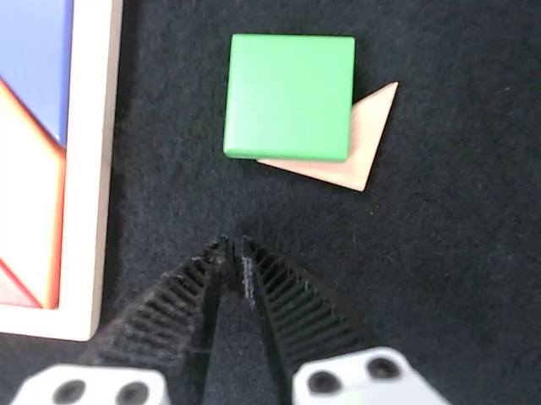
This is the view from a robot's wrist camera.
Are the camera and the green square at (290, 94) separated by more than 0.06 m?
Yes
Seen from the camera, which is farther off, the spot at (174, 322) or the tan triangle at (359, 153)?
tan triangle at (359, 153)
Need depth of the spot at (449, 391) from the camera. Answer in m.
0.143
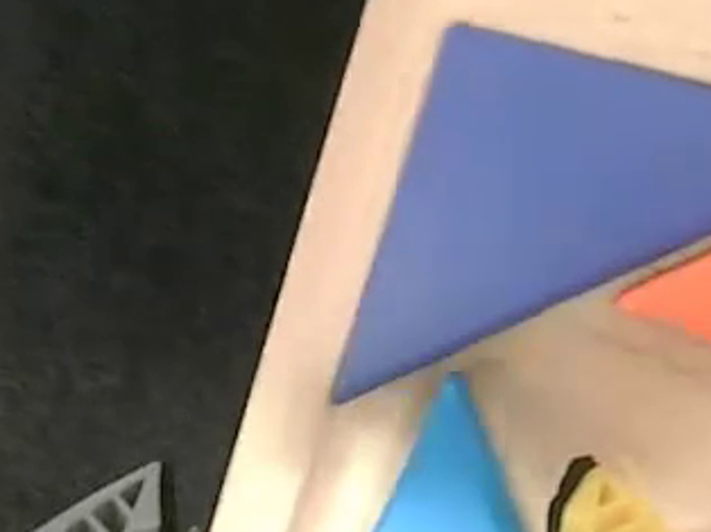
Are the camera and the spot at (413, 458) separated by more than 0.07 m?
Yes
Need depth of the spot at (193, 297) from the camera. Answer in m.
0.138
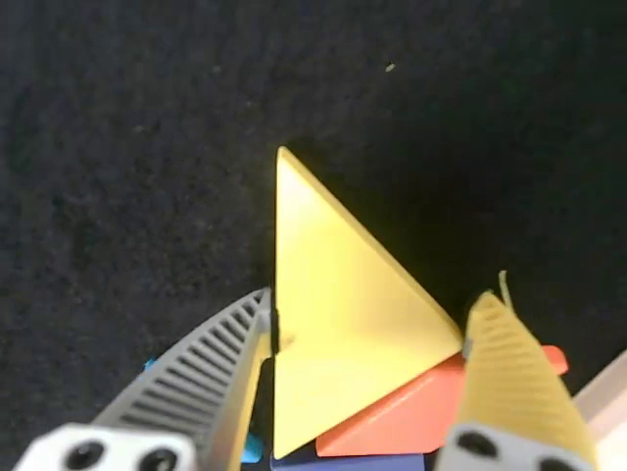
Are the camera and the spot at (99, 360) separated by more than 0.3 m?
No
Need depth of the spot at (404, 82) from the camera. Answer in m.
0.088
